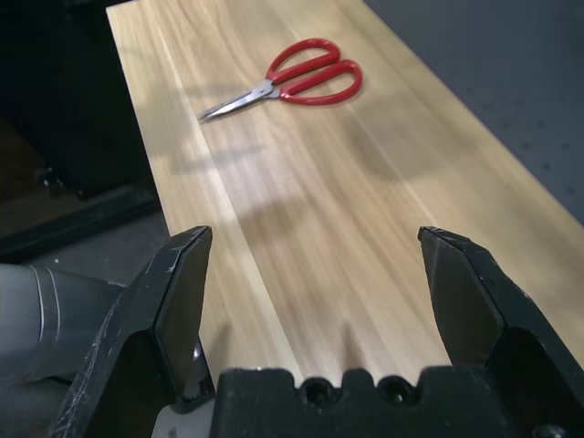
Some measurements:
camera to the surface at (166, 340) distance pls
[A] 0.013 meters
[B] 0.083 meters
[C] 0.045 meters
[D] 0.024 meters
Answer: B
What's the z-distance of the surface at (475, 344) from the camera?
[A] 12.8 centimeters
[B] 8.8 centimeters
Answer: B
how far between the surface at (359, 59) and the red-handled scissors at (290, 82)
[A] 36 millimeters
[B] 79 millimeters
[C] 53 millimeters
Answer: B
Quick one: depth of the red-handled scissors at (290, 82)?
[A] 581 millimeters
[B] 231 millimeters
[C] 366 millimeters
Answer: C
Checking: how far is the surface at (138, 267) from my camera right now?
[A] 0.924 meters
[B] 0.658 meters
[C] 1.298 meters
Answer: A
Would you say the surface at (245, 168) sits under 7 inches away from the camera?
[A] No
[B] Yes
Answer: A
